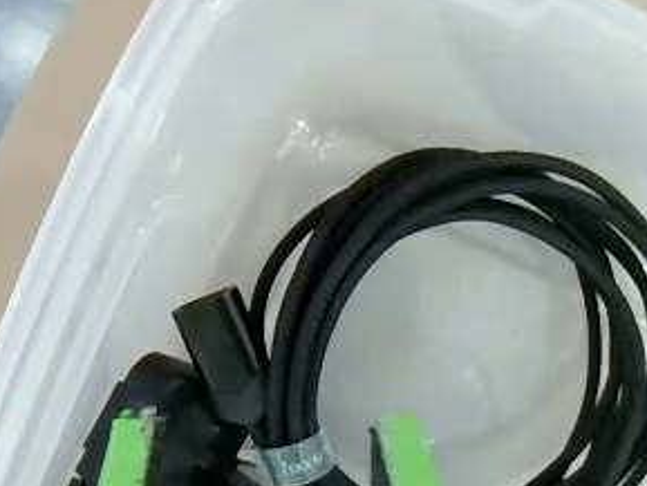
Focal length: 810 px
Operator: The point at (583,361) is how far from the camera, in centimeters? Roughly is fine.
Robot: 25 cm
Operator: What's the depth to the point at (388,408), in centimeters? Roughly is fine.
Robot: 25 cm
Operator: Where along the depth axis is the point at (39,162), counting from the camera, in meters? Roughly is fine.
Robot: 0.25 m
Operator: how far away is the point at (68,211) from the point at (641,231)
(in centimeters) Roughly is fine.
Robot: 15 cm
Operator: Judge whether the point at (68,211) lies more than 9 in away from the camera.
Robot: no
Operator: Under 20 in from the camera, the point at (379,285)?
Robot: yes
